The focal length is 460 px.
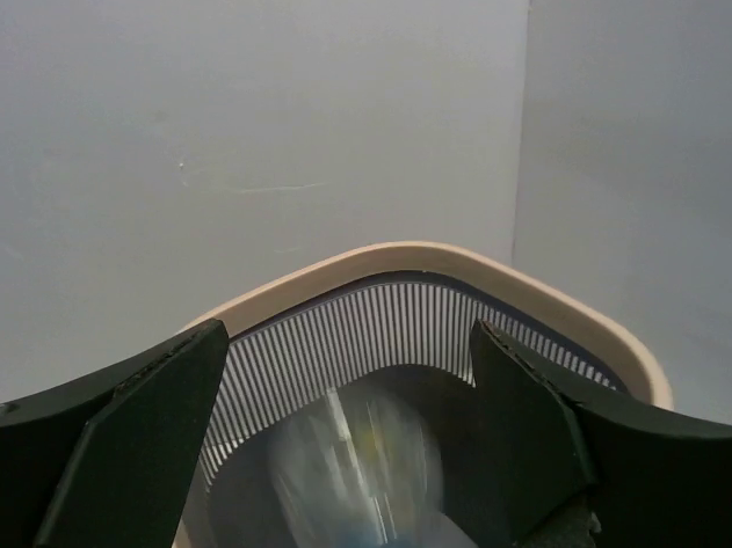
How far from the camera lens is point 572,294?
0.56m

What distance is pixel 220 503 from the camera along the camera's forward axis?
0.32 meters

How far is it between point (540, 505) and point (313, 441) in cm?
31.6

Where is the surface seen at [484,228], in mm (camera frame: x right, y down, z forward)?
(165, -63, 636)

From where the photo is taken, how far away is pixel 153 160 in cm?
47.9

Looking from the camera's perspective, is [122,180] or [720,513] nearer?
[720,513]

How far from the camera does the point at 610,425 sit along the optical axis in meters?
0.07

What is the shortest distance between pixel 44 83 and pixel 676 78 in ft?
1.83

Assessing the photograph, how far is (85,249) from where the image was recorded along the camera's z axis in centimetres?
49.8

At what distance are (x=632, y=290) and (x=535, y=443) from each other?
1.433 ft

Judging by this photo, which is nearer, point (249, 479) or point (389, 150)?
point (249, 479)

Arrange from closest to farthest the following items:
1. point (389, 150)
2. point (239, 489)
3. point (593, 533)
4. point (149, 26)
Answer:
1. point (593, 533)
2. point (239, 489)
3. point (149, 26)
4. point (389, 150)

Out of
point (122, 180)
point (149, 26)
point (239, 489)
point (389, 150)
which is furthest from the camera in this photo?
point (389, 150)

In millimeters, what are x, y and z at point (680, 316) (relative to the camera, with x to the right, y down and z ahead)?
(288, 39, 410)

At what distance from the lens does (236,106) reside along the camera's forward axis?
0.48m

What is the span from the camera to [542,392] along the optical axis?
3.60 inches

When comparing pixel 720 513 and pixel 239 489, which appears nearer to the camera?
pixel 720 513

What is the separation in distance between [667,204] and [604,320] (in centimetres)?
22.4

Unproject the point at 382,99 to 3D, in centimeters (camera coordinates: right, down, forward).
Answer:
(1.9, -19.9, 51.9)

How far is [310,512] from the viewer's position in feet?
1.21

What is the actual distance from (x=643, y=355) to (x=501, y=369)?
5.71 inches

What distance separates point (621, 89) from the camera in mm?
424

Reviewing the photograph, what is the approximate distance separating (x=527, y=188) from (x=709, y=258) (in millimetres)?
261
